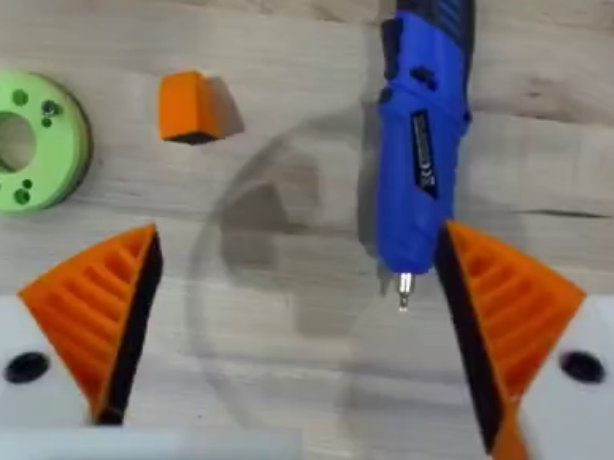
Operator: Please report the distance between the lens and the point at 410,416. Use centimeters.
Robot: 39.3cm
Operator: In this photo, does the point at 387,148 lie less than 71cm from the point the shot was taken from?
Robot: yep
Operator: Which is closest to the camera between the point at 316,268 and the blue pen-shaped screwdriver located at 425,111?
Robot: the blue pen-shaped screwdriver located at 425,111
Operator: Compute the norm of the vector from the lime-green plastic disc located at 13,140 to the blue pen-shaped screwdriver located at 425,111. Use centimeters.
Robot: 25.9cm
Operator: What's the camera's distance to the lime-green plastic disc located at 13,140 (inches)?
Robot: 14.4in
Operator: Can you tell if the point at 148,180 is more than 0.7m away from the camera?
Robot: nope
